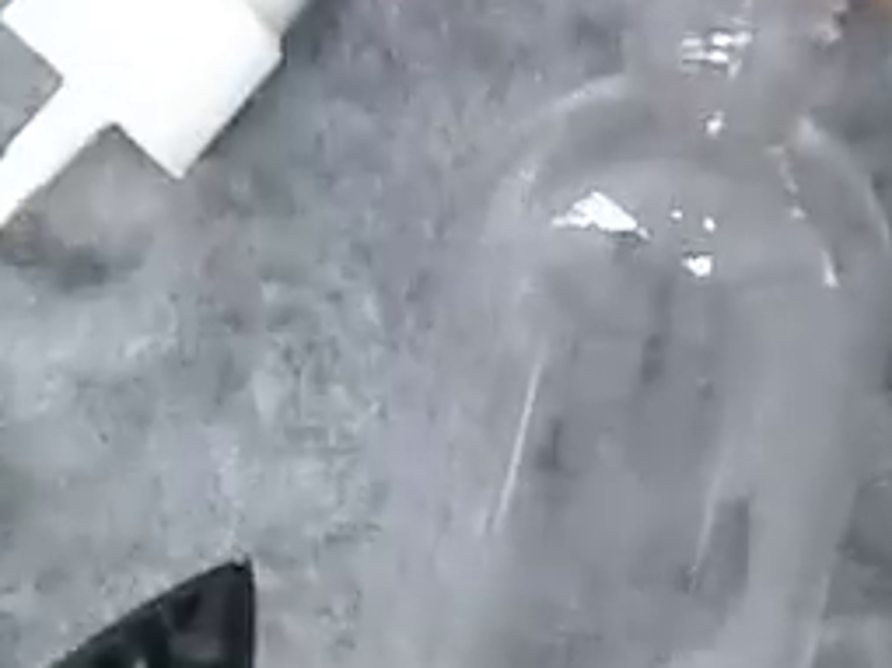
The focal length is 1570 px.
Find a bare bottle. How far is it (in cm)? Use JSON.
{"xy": [659, 375], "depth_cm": 17.1}
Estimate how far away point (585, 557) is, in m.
0.172
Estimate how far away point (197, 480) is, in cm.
17.0
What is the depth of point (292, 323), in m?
0.169
